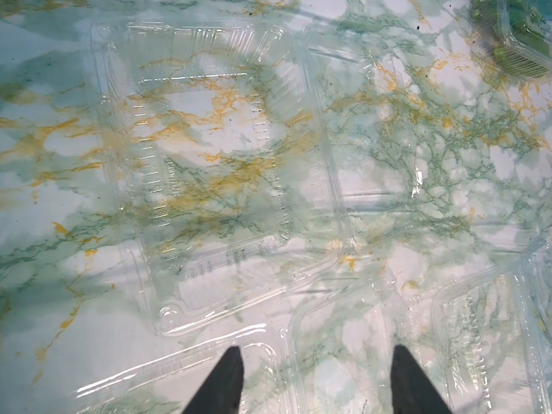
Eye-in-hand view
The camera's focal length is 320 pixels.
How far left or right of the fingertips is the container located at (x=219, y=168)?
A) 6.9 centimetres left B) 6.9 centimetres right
A) 6.9 centimetres left
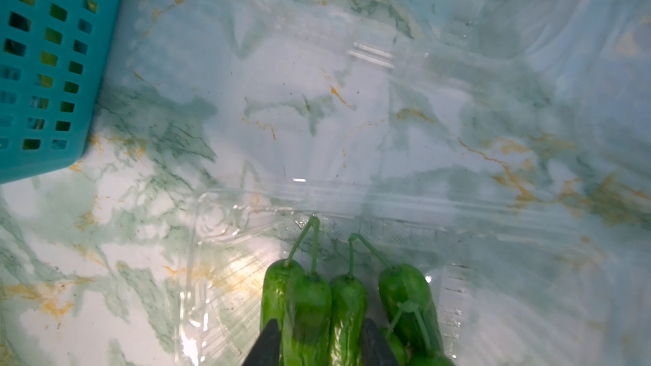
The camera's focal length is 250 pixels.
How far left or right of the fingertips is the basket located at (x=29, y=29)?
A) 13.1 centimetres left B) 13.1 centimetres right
A) 13.1 centimetres left
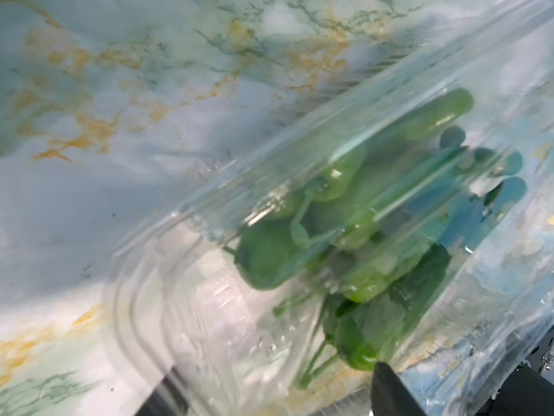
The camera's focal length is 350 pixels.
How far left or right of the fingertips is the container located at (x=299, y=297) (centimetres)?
1.3 centimetres right
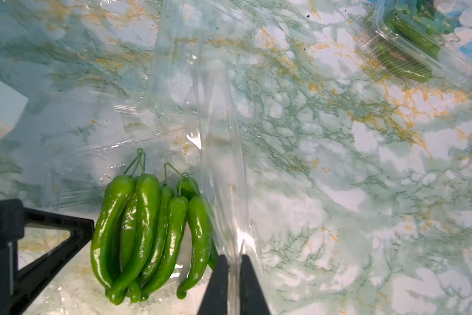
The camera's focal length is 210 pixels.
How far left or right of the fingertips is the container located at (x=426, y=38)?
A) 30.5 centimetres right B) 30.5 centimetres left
A) 30.5 centimetres right
